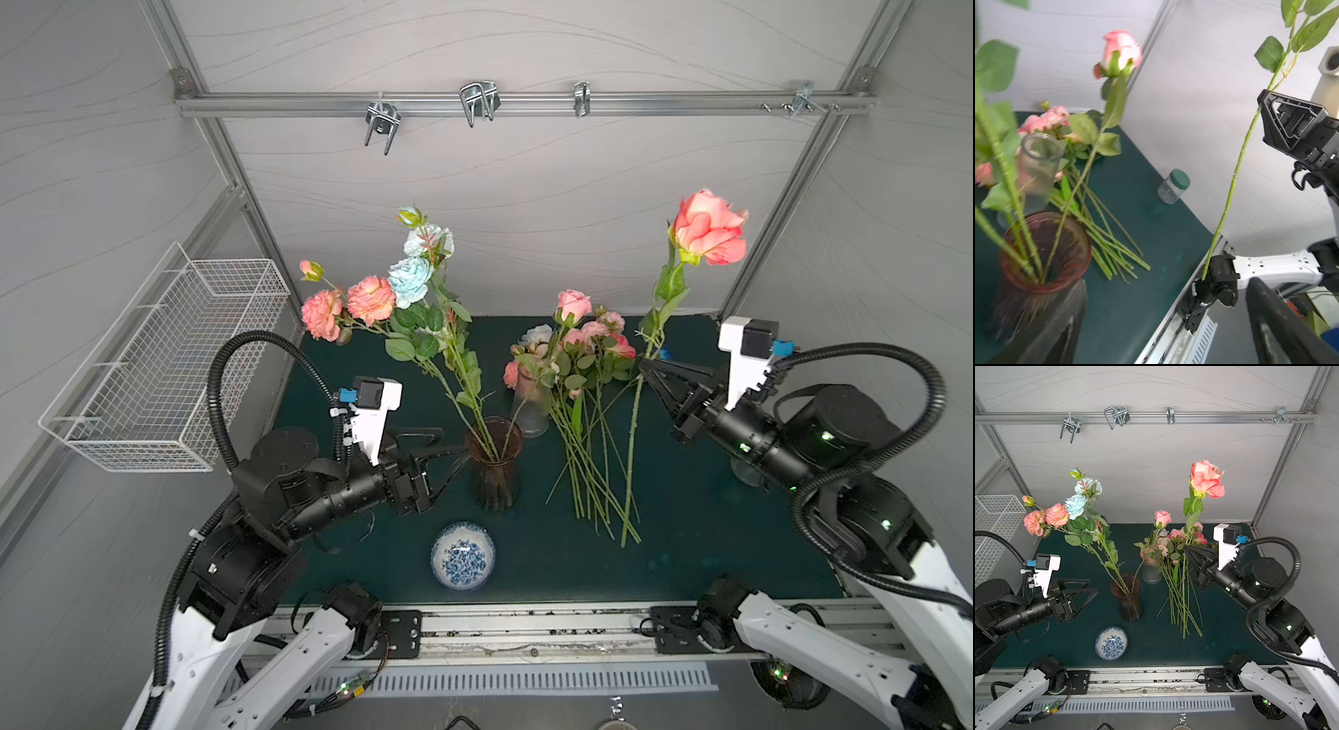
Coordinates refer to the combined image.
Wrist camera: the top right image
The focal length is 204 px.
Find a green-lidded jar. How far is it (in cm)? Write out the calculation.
Position in the image: (1173, 189)
Edge pixels: (1162, 200), (1185, 172)
Size in the image = √((1185 - 1162)² + (200 - 172)²) = 36 px
Real size ≈ 12.9 cm
Depth = focal length · real size / size in the image = 204 · 12.9 / 36 = 73.1 cm
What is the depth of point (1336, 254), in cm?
45.1
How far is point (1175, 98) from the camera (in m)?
0.851
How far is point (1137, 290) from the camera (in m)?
0.489
